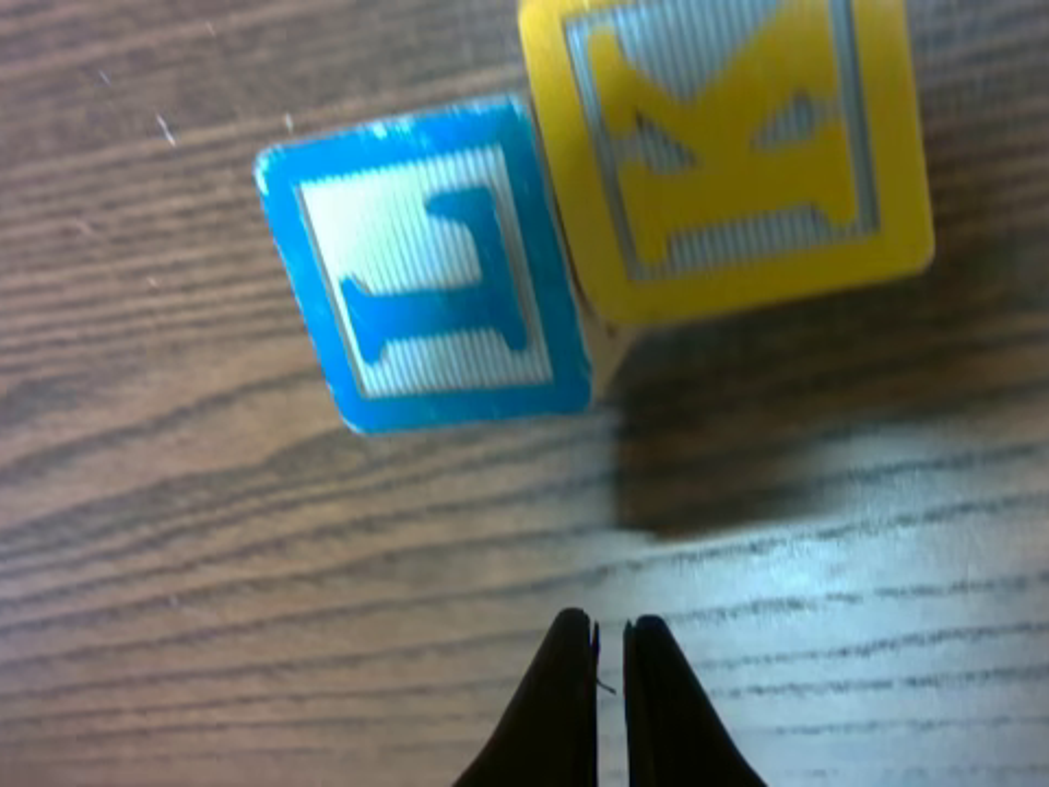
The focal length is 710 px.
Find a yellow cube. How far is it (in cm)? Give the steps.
Pixel: (726, 108)
Edges: (552, 168), (916, 121)
Apparent size = √((916 - 552)² + (168 - 121)²) = 367 px
Actual size ≈ 2.9 cm
Distance = focal length × actual size / apparent size = 710 × 2.9 / 367 = 5.6 cm
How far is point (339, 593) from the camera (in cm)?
12.8
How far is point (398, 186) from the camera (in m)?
0.065
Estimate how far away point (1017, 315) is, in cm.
8.7
